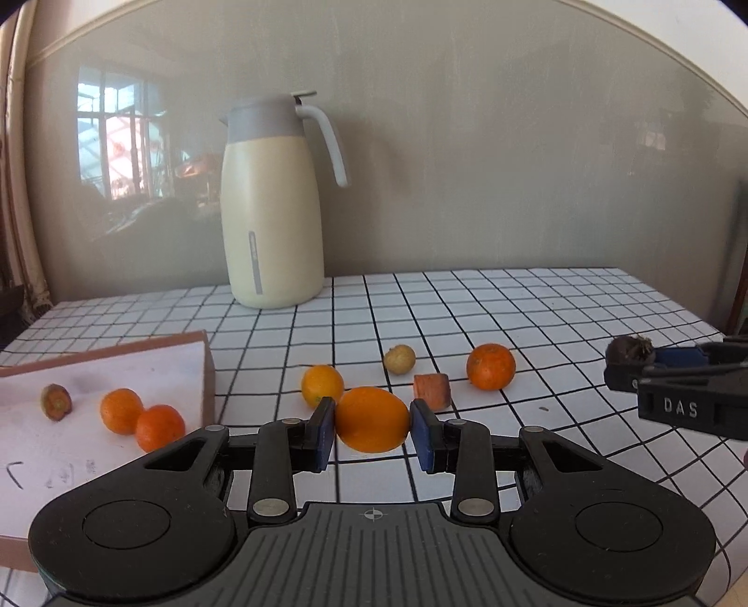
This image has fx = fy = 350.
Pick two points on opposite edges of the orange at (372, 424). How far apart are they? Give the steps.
True size ≈ 2.8 cm
Edge pixels: (372, 387), (372, 452)
Size in pixels = 452 − 387 = 65 px
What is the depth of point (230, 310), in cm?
44.5
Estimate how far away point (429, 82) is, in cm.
45.4
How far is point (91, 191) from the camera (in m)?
0.458
